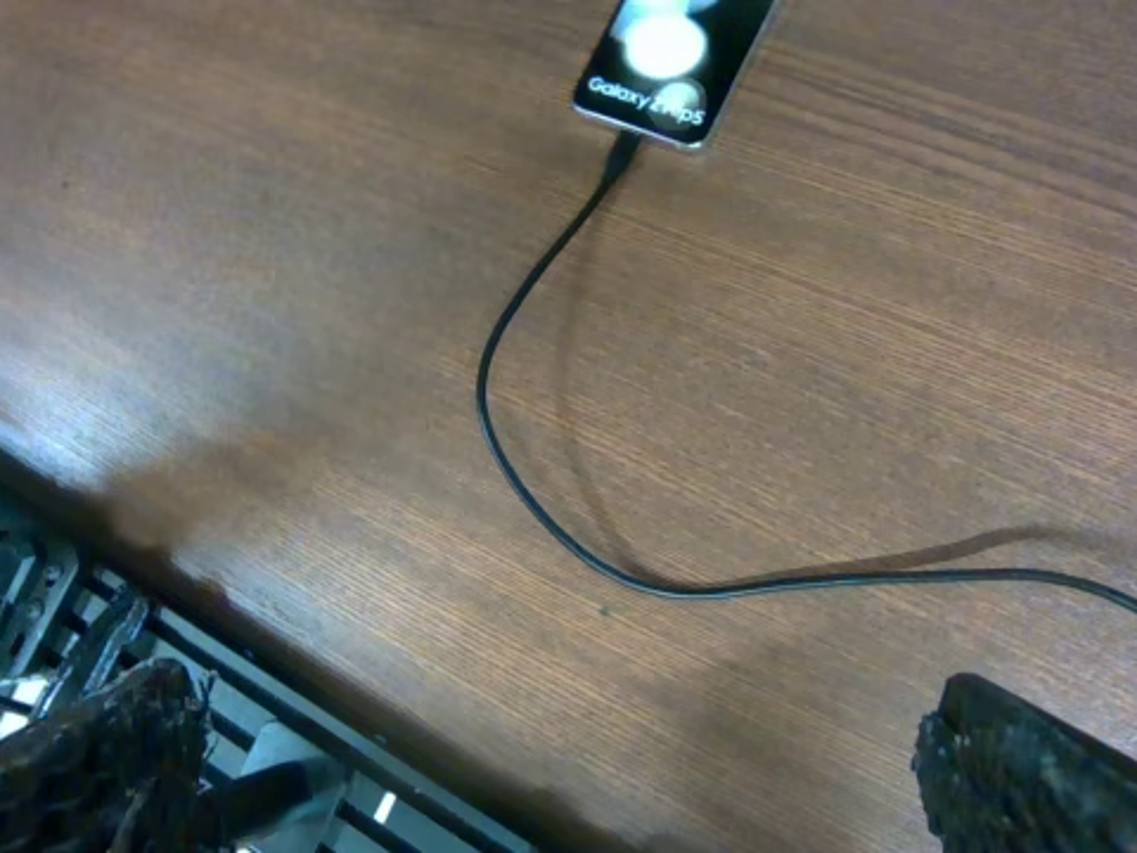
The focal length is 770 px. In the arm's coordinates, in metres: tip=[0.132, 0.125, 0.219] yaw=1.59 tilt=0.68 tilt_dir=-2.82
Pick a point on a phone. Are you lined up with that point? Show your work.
Phone: pixel (676, 43)
Spot straight below the gripper: (708, 631)
Offset right in the picture ≈ -0.005 m
Offset up in the picture ≈ 0.272 m
Picture right, in the arm's axes = (cos(yaw), sin(yaw)) = (cos(1.59), sin(1.59)) = (-0.019, 1.000)
Picture up, in the arm's axes = (-sin(yaw), cos(yaw)) = (-1.000, -0.019)
Move = offset right × picture right + offset up × picture up = -0.005 × (-0.019, 1.000) + 0.272 × (-1.000, -0.019) = (-0.272, -0.010) m
New position = tip + move = (0.132, 0.125) + (-0.272, -0.010) = (-0.140, 0.115) m
Length of the move = √((-0.272)² + (-0.010)²) = 0.272 m
Lined up (within 0.02 m)? 0.272 ≥ 0.02, so no
